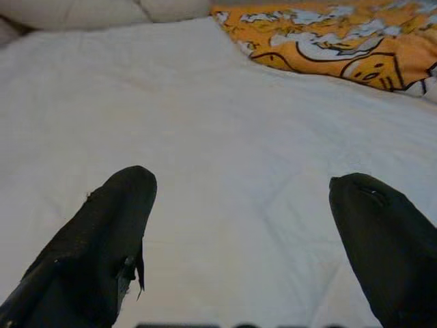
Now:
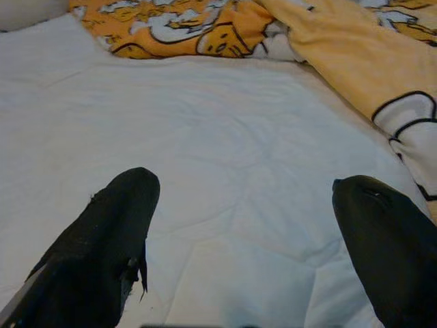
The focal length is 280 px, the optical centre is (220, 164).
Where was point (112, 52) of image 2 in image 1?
[251, 57]
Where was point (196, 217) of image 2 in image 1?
hidden
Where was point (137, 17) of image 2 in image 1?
[277, 31]
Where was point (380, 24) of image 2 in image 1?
out of view
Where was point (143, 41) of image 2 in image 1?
[287, 53]
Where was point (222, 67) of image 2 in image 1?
[368, 97]
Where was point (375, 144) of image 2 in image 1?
out of view
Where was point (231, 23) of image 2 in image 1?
[393, 54]
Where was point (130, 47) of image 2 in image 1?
[272, 56]
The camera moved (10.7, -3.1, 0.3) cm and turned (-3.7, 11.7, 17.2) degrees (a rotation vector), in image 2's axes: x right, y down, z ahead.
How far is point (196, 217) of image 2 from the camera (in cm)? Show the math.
Match in image 1: hidden, so can't triangulate
Depth by eye ≈ 29.9 cm
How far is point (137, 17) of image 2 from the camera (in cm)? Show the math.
Match in image 1: (277, 31)
Lens distortion: small
Corrected for the turn = (277, 31) rotated by (3.7, -11.7, -17.2) degrees = (175, 6)
Shift in x = 175 - 137 = 38 px
Pixels from centre = 175 - 220 = -45 px
Depth = (focal length × move right - pixels from centre × move ahead) / shift = (280 × 10.7 - (-45) × 0.3) / 38 = (2996 - (-13.5)) / 38 = 3009.5 / 38 = 79.2 cm
